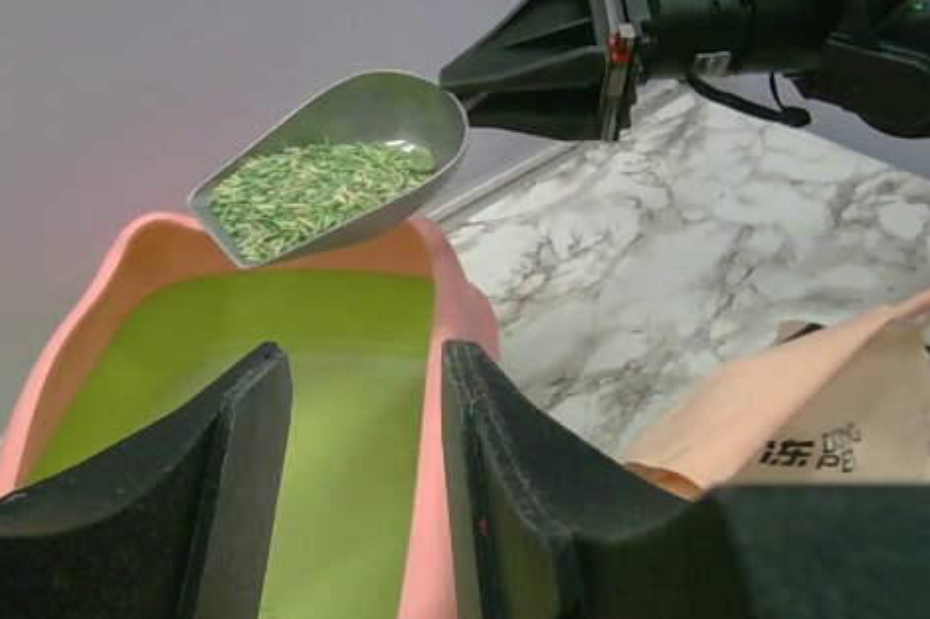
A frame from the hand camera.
Robot self-check: advance 3 centimetres in gripper direction; still short of the litter box at (361, 586)? True or false?
true
Exercise: find the lateral displacement from the fingertips to the litter box at (361, 586).
Close to 1.7 centimetres left.
